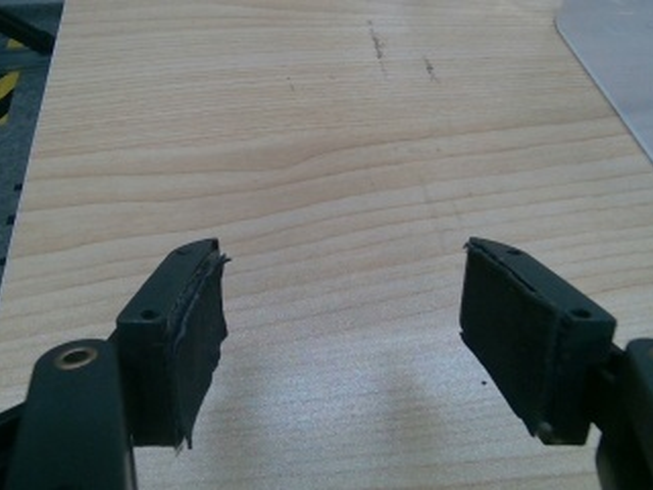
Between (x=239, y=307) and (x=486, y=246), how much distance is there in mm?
80

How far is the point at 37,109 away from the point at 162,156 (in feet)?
3.524

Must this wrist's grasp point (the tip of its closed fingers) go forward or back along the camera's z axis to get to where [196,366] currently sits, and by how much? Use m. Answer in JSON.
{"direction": "back", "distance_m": 0.035}

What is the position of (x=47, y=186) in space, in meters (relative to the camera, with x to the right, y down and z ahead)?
(-0.107, -0.022, 0.162)

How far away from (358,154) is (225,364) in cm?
9.7

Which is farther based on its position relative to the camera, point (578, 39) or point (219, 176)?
point (578, 39)

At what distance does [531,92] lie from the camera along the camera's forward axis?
0.672ft

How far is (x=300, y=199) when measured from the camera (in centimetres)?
16.7

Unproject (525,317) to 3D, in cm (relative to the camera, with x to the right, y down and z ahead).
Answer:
(3.5, 1.3, 8.1)

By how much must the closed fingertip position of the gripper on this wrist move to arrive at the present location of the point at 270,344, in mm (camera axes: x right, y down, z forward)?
(-20, 23, 23)

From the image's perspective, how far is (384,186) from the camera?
17.2cm

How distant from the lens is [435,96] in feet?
0.658

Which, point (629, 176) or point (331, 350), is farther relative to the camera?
point (629, 176)

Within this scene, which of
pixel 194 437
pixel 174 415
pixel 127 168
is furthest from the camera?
pixel 127 168

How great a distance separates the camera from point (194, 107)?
0.621 ft

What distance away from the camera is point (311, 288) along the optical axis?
0.148 m

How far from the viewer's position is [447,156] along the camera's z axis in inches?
7.17

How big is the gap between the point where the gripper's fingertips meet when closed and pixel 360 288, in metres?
0.037

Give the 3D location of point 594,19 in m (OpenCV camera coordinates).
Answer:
(0.138, -0.117, 0.237)

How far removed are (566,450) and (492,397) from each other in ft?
0.073

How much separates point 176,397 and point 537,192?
0.155m

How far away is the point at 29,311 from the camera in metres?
0.136

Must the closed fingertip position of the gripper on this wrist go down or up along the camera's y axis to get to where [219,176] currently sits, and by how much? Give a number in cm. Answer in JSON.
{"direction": "up", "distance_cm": 3.4}

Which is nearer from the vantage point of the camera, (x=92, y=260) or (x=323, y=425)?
(x=323, y=425)

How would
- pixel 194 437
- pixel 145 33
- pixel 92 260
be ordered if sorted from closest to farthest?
1. pixel 194 437
2. pixel 92 260
3. pixel 145 33

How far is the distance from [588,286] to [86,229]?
6.92 inches

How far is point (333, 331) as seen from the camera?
0.460 ft
